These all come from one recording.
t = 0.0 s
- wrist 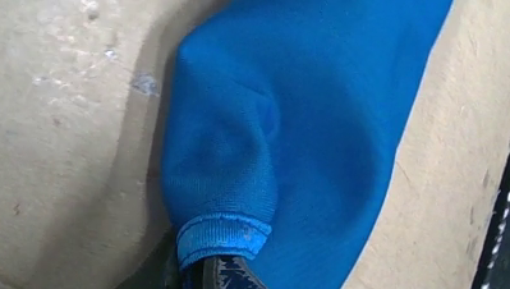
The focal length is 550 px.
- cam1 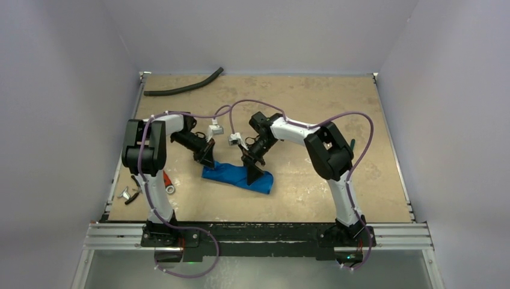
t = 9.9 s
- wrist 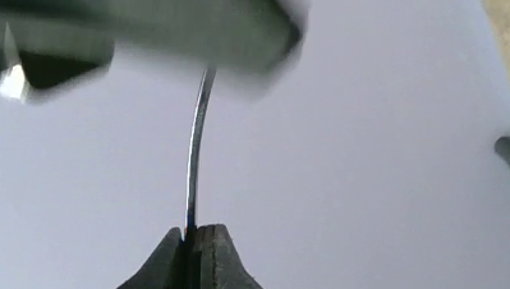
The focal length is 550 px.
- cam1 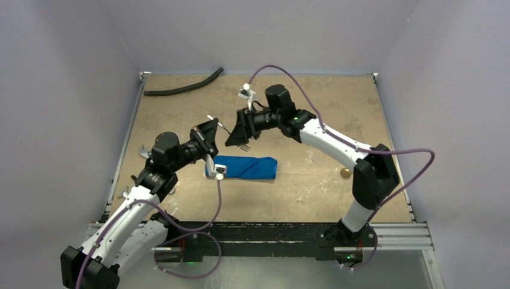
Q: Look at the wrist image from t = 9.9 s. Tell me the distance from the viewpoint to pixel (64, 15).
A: Close to 9.9 cm.
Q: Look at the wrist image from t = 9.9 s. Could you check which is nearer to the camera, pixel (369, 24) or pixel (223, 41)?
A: Pixel (223, 41), by the look of it.
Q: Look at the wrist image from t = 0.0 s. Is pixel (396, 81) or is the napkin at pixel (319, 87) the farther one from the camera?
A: Pixel (396, 81).
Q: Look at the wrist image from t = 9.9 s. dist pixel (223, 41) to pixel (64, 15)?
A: Roughly 3.7 cm.
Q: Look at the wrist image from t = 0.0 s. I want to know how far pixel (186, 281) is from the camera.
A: Somewhere near 11.2 cm.
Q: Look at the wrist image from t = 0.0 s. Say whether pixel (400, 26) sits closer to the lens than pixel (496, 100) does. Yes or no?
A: Yes.
